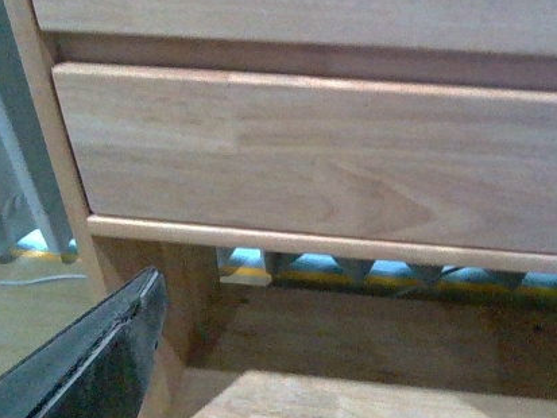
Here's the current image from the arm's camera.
Along the camera's viewing axis, the spot at pixel x=174, y=61 is thirty-eight centimetres out.
Along the camera's viewing axis, the plain flat drawer fronts located at x=410, y=171 is thirty-nine centimetres out.
Along the camera's viewing axis, the spot at pixel x=219, y=182 is forty-three centimetres out.
Along the camera's viewing axis, the spot at pixel x=370, y=68 is thirty-five centimetres out.
Along the camera's viewing axis, the spot at pixel x=101, y=352 is eight centimetres out.
Along the camera's viewing axis, the spot at pixel x=197, y=387 is seventy-seven centimetres out.
